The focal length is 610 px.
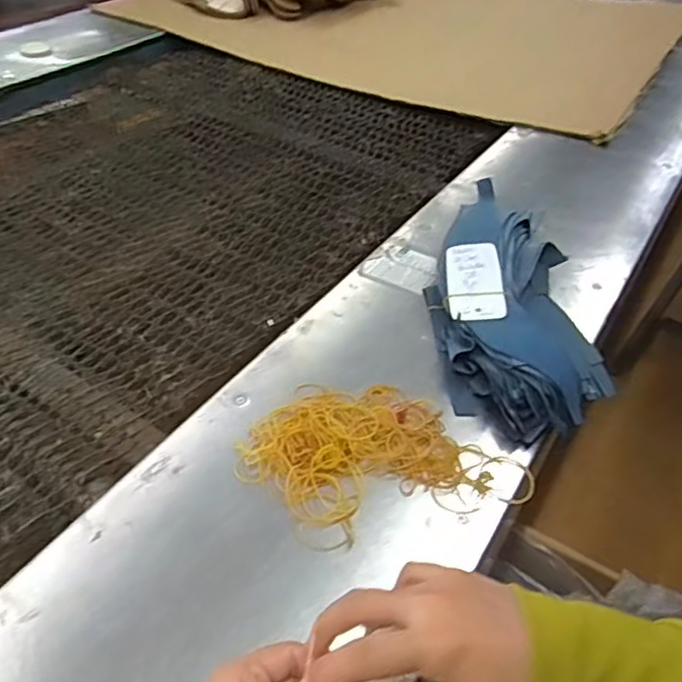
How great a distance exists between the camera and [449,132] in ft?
3.326

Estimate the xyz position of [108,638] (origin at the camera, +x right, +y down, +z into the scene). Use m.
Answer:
(-0.150, 0.193, 0.392)

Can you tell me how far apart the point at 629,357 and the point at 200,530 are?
1504mm

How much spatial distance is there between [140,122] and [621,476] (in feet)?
4.066

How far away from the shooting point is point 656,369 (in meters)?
1.644

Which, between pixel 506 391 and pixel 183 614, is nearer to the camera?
pixel 183 614

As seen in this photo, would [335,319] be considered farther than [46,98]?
No

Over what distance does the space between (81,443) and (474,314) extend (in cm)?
38.1

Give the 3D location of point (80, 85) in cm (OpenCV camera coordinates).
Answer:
(-47.9, -47.0, 110.0)

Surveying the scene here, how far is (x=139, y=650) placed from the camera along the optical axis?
15.26 inches

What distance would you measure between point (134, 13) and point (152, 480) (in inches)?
48.18

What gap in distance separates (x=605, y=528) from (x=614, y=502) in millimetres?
63

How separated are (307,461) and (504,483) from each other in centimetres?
16.0

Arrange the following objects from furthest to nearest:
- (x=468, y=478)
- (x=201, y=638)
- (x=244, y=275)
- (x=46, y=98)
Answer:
(x=46, y=98) > (x=244, y=275) > (x=468, y=478) > (x=201, y=638)

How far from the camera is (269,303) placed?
68.5 centimetres

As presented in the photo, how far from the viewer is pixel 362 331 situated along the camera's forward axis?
61.5cm

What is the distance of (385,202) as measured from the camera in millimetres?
851

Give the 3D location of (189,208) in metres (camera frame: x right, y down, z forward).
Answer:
(-0.209, -0.182, 0.828)

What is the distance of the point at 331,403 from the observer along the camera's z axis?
0.522 meters

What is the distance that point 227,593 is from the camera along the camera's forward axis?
41.6 cm

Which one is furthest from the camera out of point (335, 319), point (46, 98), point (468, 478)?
point (46, 98)

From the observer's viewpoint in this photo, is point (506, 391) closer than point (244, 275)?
Yes

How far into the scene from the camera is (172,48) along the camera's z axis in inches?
49.40
